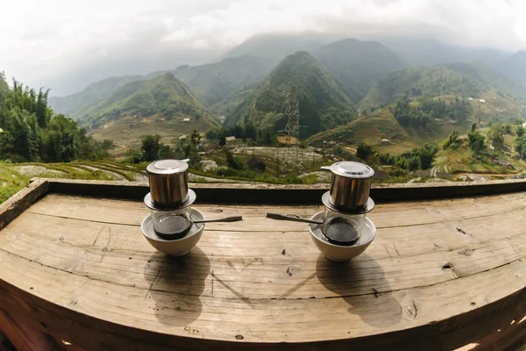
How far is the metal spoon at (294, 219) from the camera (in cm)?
98.0
